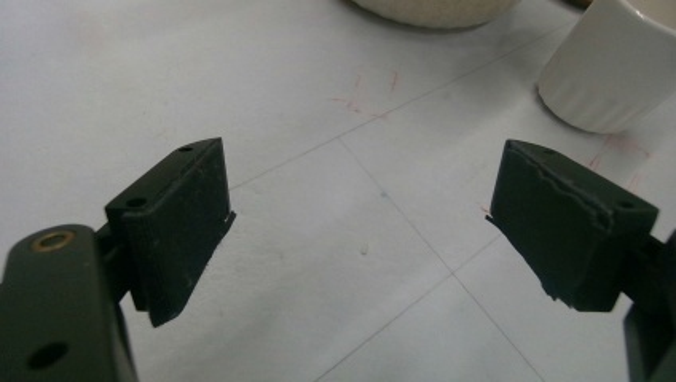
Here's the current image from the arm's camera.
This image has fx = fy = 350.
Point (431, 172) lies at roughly 7.4 in from the camera.
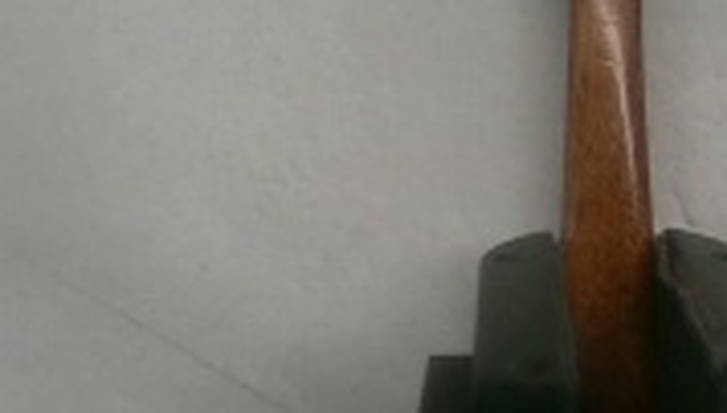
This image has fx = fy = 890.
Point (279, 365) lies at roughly 4.6 in from the camera.
